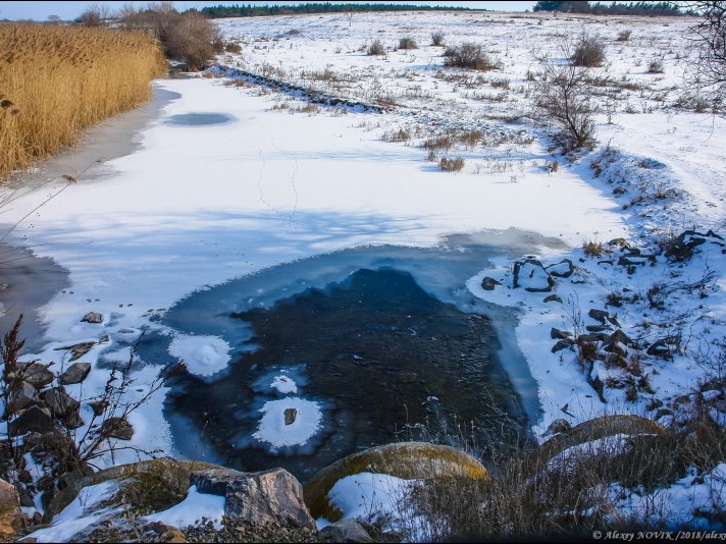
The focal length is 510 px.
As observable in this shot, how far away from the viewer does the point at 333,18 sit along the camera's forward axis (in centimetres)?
4893

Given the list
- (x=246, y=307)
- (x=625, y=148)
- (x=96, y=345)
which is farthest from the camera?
(x=625, y=148)

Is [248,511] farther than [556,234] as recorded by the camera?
No

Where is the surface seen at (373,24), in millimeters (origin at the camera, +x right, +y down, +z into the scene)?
(917, -21138, 43229)

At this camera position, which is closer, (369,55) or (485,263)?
(485,263)

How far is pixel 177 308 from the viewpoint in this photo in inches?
205

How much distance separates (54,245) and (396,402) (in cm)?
468

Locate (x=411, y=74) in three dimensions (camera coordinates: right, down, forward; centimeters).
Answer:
(212, -862, 2209)

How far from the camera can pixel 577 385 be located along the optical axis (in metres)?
4.55

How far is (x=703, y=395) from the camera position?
3920 mm

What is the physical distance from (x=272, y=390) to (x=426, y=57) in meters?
26.1

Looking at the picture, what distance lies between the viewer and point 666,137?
11.7 metres

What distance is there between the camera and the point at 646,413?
4.04m

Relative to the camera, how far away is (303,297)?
222 inches

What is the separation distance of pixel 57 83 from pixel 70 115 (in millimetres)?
822

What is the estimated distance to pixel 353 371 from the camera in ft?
14.9

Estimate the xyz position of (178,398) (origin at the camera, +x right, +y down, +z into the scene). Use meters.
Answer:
(-1.50, 1.03, 4.11)

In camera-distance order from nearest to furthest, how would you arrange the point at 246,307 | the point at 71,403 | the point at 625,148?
the point at 71,403 → the point at 246,307 → the point at 625,148

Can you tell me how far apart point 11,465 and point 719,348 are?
218 inches

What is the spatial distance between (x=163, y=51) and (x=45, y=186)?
74.0 ft

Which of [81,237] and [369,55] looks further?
[369,55]

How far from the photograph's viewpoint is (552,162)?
1077 centimetres

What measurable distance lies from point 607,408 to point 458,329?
5.11 ft
